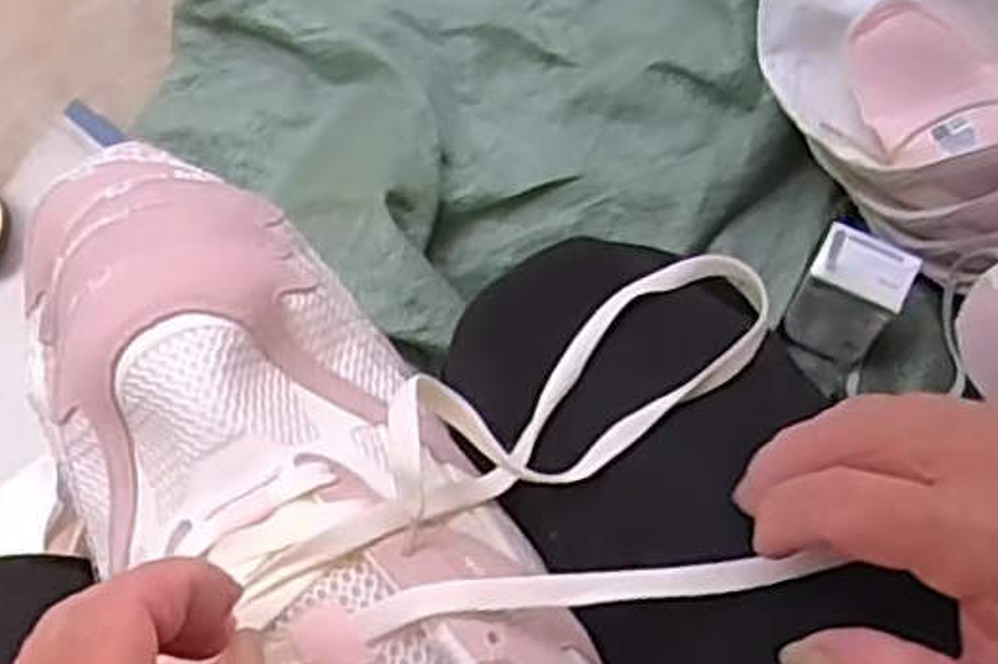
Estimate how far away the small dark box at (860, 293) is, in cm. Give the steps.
Opposite edges: (878, 238), (821, 358)
Actual size ≈ 8.5 cm
Apparent size = √((878 - 821)² + (358 - 238)²) = 133 px
Focal length ≈ 1090 px
Distance = focal length × actual size / apparent size = 1090 × 8.5 / 133 = 69.7 cm
